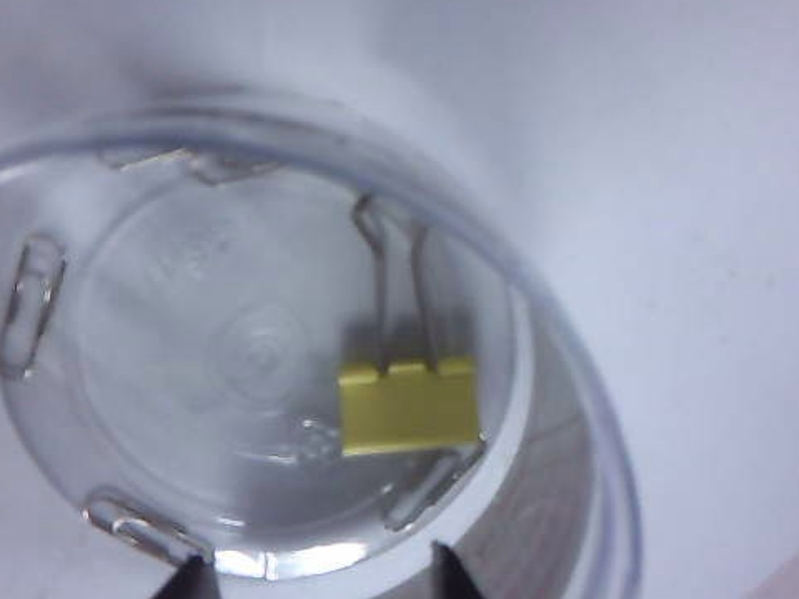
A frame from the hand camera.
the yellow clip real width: 0.6 inches
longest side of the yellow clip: 1.0 inches
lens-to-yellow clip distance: 5.4 inches
